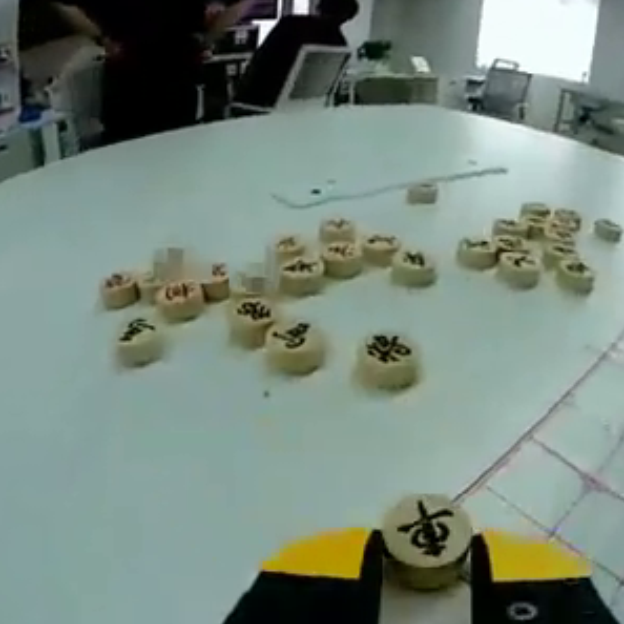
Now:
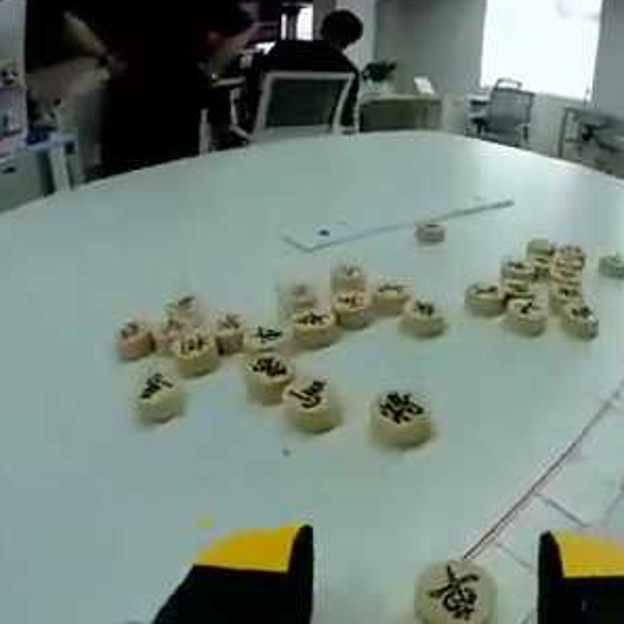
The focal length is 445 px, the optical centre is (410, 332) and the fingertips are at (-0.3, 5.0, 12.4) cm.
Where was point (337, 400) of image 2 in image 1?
[322, 341]
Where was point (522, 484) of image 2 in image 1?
[515, 429]
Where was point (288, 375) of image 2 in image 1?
[273, 318]
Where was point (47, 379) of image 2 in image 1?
[31, 331]
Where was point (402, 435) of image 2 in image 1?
[389, 377]
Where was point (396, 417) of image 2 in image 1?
[383, 357]
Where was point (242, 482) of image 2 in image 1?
[221, 423]
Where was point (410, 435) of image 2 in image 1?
[398, 377]
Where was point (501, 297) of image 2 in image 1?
[492, 250]
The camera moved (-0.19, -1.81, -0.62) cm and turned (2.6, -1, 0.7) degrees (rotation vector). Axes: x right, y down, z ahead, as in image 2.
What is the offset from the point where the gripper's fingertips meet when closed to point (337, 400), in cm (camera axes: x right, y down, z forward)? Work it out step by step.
Same point in image 1: (322, 341)
Lens distortion: small
Corrected for the turn = (322, 341) rotated by (-2.6, 1, -0.7) degrees = (330, 362)
Disparity in y = 362 - 400 = -38 px
Pixels from centre = 362 - 332 = 30 px
Depth = (focal length × move down - pixels from centre × move ahead) / disparity = (445 × (-1.81) - 30 × (-0.62)) / (-38) = (-805.45 - (-18.6)) / (-38) = -786.85 / (-38) = 20.7 cm
Right of the camera = (x - centre x) × depth / focal length = (337 - 410) × 20.7 / 445 = -3.4 cm
Down from the camera = (y - centre y) × depth / focal length = (400 - 332) × 20.7 / 445 = 3.2 cm
From the fingertips = (right, down, depth) - fingertips = (-3.4, 3.2, 20.7) - (-0.3, 5.0, 12.4) = (-3.1, -1.8, 8.3) cm
Would the fingertips close on that exact spot? no
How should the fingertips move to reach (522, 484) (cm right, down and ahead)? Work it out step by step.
Same point in image 1: (515, 429)
Lens distortion: too large to triangulate
Estimated depth ≈ 17.7 cm
Right of the camera ≈ 4.7 cm
Down from the camera ≈ 6.4 cm
From the fingertips = (right, down, depth) - fingertips = (4.7, 6.4, 17.7) - (-0.3, 5.0, 12.4) = (5.0, 1.4, 5.3) cm
Would the fingertips close on that exact spot? no
